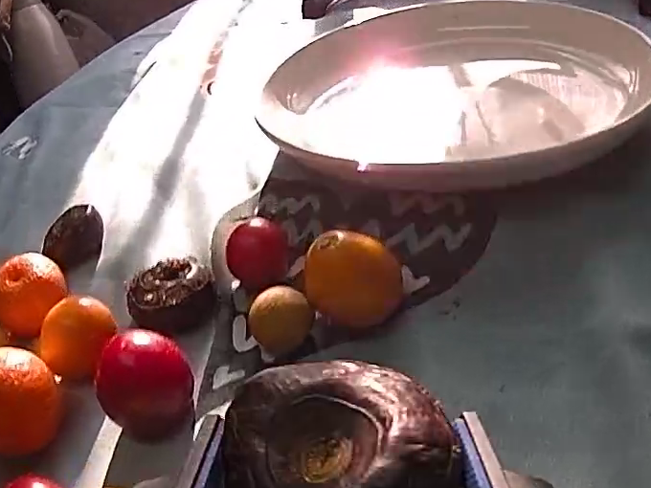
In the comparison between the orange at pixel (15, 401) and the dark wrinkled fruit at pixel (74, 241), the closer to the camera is the orange.
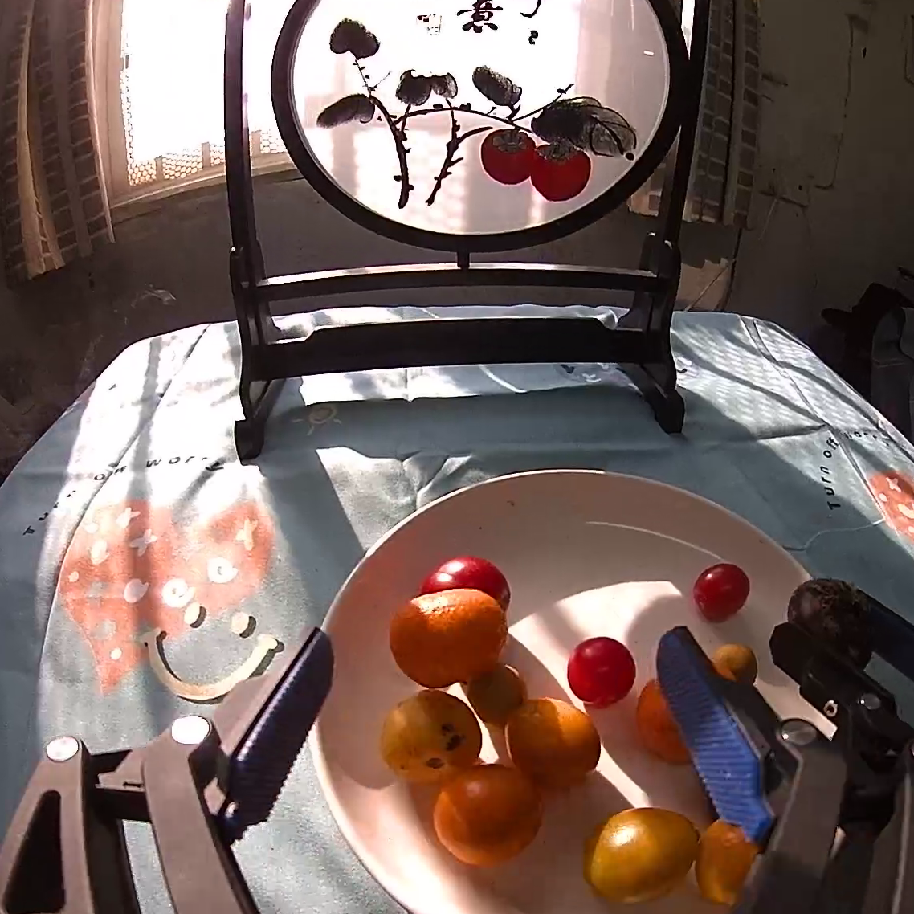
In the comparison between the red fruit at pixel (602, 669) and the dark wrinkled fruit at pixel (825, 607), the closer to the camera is the dark wrinkled fruit.
